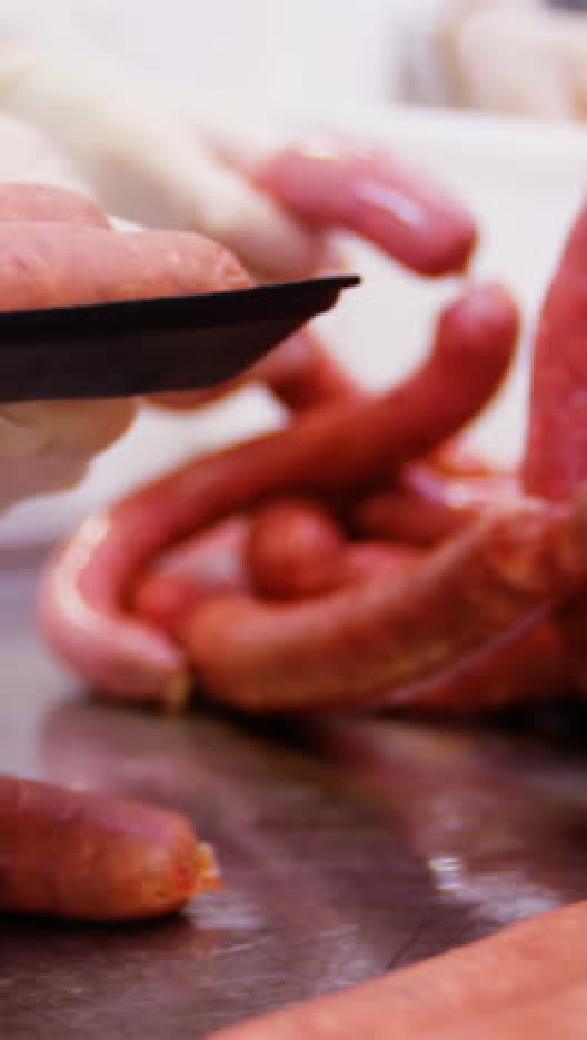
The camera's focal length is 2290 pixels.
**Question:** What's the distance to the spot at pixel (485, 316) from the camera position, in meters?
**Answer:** Around 0.574 meters.

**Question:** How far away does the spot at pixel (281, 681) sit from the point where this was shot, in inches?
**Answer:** Looks like 22.3 inches.

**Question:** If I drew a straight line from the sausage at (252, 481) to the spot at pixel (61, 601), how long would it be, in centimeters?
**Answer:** Straight line: 6.1 centimeters.

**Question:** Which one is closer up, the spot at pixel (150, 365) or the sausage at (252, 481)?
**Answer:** The closer one is the spot at pixel (150, 365).

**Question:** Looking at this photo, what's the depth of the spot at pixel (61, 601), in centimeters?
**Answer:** Maybe 61.6 centimeters.

